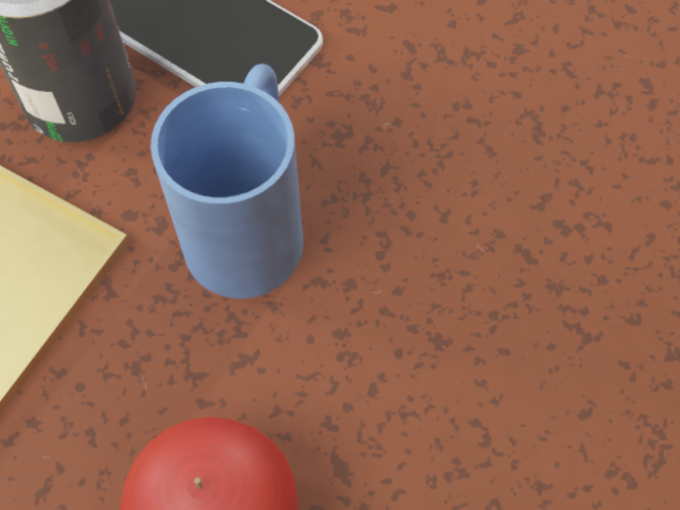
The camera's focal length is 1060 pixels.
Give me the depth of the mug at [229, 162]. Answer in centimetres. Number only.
56.6
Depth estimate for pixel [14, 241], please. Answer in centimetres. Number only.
58.6
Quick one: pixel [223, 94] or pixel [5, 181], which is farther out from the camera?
pixel [5, 181]
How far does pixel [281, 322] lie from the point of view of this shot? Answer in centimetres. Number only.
56.7
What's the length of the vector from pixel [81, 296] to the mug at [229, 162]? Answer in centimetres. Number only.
10.6
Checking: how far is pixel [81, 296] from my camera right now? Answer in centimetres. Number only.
56.6
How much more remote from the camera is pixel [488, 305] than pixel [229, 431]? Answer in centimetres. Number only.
9.5
